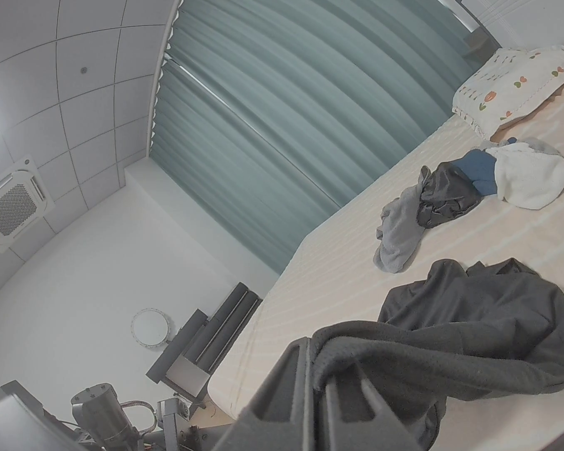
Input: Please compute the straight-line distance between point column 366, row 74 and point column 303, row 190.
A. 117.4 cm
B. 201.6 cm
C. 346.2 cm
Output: A
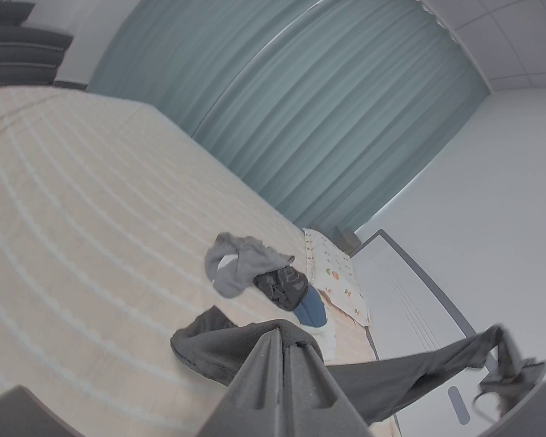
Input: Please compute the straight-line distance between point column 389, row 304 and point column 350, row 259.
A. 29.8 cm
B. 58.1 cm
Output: B
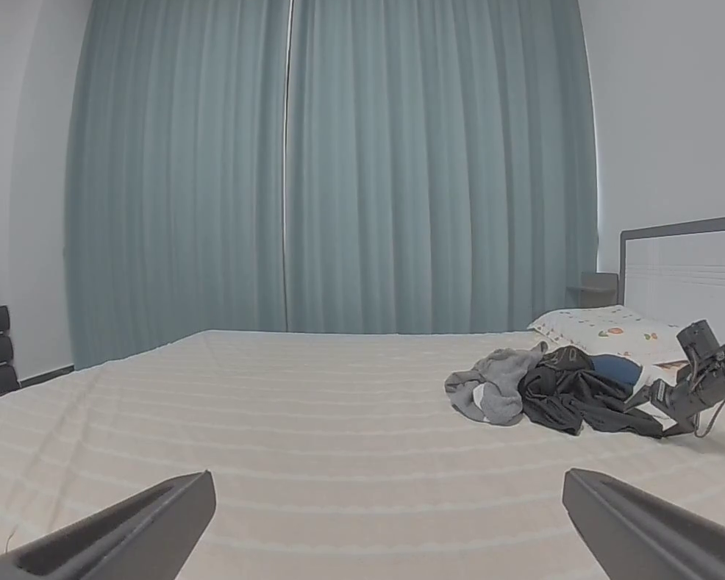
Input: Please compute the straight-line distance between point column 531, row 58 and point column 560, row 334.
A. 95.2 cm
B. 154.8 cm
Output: B
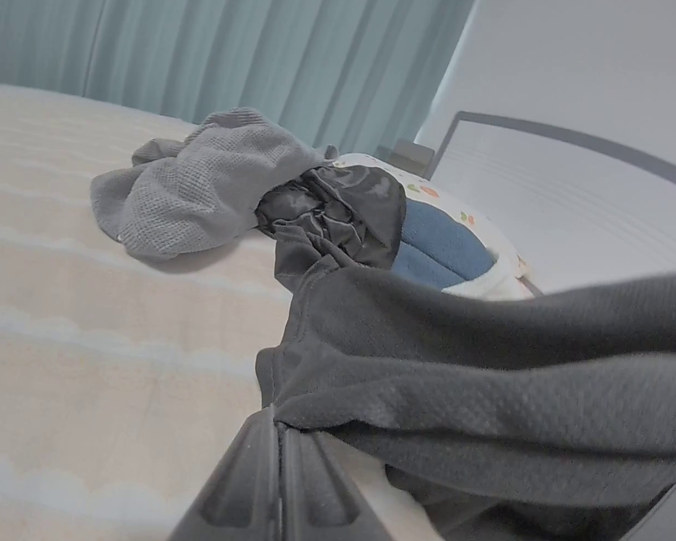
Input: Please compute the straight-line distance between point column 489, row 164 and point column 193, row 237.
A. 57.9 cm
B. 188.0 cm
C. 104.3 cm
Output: C
